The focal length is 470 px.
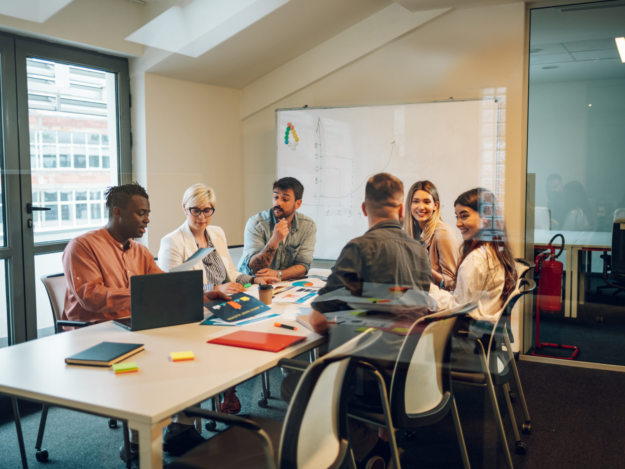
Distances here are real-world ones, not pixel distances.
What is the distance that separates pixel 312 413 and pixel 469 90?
1.89m

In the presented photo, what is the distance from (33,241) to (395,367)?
2150 mm

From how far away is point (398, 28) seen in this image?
241 cm

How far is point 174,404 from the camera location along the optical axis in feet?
4.20

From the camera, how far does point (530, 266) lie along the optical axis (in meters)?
3.20

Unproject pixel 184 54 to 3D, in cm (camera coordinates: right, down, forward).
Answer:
(-75, -105, 274)

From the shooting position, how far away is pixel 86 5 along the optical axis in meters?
2.53

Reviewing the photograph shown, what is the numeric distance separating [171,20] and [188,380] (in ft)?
6.90

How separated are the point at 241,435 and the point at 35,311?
5.46 ft

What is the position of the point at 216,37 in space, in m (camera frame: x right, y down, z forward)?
(-0.57, -1.16, 2.75)

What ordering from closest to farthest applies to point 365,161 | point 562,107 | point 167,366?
point 167,366, point 365,161, point 562,107

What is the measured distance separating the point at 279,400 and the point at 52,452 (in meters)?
1.43

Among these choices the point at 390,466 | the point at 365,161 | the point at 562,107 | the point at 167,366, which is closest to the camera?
the point at 167,366

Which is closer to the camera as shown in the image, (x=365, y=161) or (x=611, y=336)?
(x=365, y=161)

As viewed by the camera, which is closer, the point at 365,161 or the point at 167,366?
the point at 167,366

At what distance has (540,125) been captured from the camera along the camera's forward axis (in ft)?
9.68

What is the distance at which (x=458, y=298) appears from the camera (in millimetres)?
2263

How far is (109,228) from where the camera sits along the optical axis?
2503 mm

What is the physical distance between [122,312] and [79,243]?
1.36ft

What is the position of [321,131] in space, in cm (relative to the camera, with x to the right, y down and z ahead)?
(5, -59, 269)

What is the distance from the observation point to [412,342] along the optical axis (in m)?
1.98

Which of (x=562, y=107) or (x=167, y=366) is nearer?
(x=167, y=366)

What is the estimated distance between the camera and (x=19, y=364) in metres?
1.59
